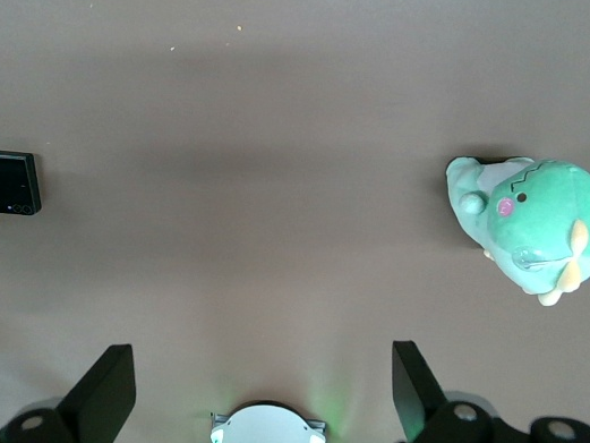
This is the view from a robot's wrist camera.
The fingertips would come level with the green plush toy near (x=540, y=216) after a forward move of 0.21 m.
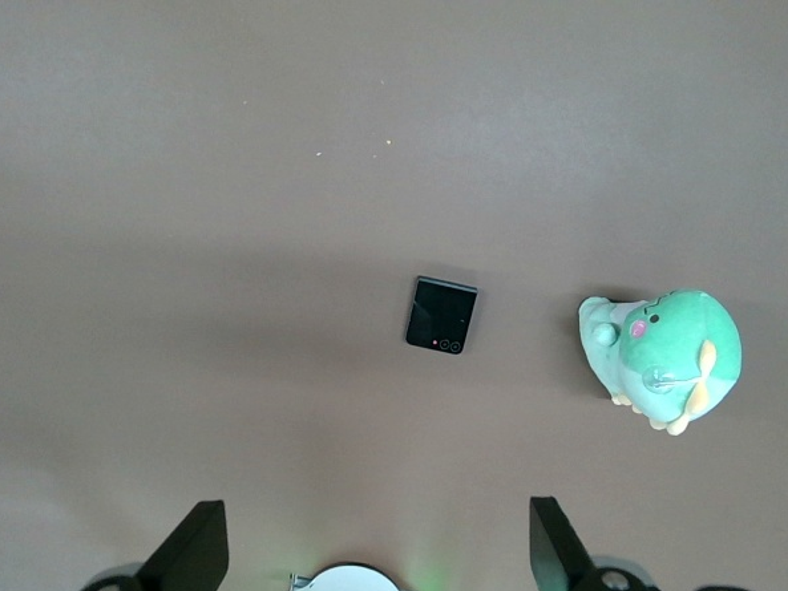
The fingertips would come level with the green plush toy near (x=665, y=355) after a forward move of 0.28 m.
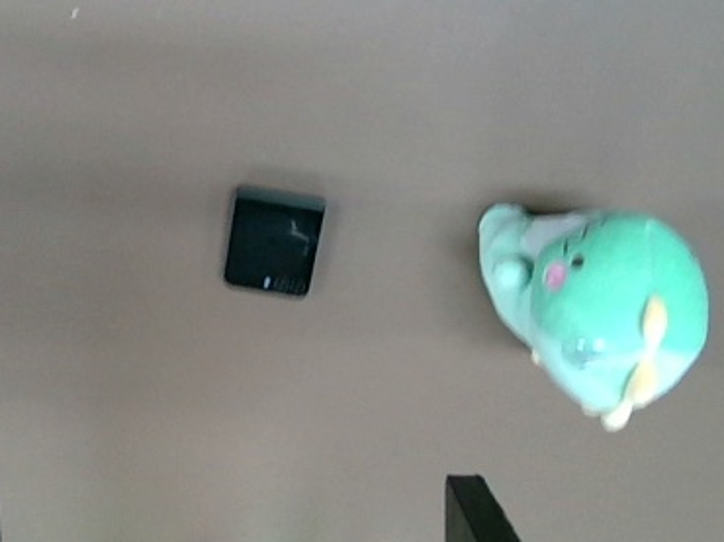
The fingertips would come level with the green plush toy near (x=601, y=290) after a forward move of 0.27 m.
